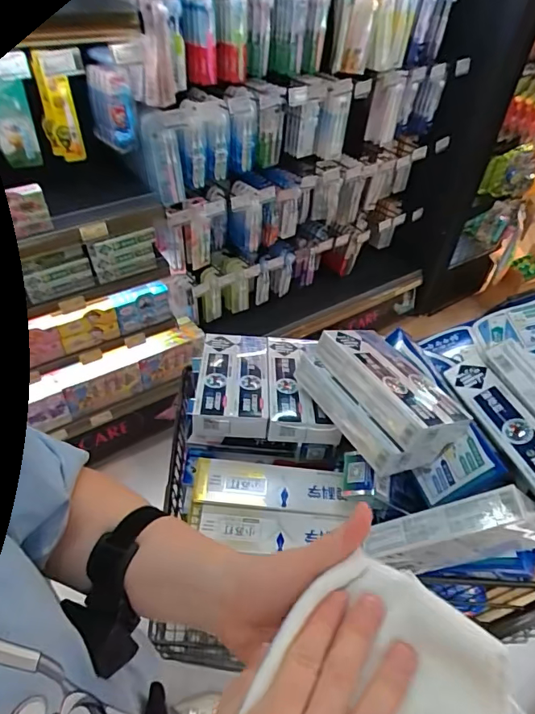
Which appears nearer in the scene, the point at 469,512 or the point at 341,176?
the point at 469,512

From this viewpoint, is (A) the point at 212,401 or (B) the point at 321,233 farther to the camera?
(B) the point at 321,233

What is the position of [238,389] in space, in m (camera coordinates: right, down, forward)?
(-0.041, 0.047, 0.666)

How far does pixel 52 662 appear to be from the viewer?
10.70 inches

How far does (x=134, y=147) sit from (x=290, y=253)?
2.524 feet

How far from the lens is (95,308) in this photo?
1.385 meters

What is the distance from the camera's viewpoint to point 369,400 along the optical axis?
0.557m

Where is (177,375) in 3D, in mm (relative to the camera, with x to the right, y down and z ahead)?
(-338, 71, 1757)

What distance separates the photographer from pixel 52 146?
48.66 inches

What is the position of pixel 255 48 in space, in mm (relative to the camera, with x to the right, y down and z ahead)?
(-38, -946, 1433)

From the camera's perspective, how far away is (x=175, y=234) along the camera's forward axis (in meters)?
1.526

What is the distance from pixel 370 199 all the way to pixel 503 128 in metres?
0.579

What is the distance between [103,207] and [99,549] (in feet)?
3.758

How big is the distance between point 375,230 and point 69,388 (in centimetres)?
150.5

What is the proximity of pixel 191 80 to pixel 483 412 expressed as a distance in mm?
1330

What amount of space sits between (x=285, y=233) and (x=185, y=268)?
48.2 centimetres

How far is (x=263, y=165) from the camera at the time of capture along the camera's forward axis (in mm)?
1669

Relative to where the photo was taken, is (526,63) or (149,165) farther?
(526,63)

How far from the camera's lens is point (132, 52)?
3.491 feet

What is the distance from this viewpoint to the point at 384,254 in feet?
7.847

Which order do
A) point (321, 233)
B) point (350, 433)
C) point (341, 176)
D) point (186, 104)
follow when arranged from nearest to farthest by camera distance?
point (350, 433), point (186, 104), point (341, 176), point (321, 233)

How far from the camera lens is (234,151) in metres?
1.523

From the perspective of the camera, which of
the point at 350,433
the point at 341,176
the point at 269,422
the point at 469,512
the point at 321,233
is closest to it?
the point at 469,512
